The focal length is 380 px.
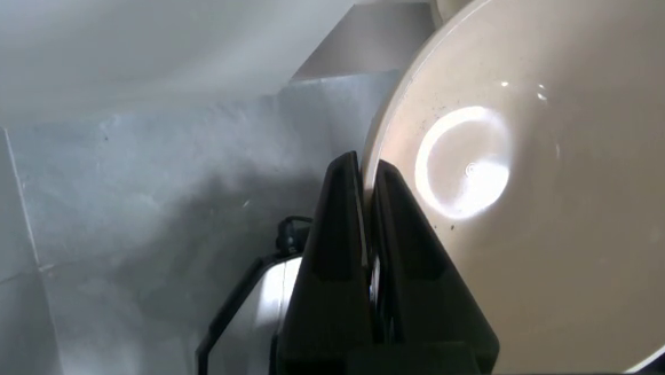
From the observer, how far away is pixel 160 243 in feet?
2.195

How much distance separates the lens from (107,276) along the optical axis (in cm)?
64.1

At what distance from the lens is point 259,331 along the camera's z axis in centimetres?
49.8

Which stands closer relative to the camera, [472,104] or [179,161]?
[472,104]

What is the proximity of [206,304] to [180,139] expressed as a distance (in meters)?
0.316

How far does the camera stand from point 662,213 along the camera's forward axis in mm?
162

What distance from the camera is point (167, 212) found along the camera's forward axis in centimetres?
66.9

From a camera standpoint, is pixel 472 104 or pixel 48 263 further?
pixel 48 263

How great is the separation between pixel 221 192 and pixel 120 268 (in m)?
0.215

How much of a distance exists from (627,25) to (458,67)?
0.062 metres

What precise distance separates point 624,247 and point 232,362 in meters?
0.467

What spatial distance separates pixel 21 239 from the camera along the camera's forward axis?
22.29 inches

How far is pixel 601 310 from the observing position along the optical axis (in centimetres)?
16.7

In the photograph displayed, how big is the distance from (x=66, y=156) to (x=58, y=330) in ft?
0.957

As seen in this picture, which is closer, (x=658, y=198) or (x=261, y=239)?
(x=658, y=198)

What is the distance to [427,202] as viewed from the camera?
18.2cm

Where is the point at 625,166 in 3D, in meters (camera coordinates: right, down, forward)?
(0.135, -0.010, 0.169)

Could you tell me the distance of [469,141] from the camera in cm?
17.9

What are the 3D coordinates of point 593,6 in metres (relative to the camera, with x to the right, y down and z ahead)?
(0.095, -0.066, 0.133)

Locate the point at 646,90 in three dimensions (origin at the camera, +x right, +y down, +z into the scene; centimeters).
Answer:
(13.1, -4.1, 15.3)

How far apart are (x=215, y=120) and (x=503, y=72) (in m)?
0.604
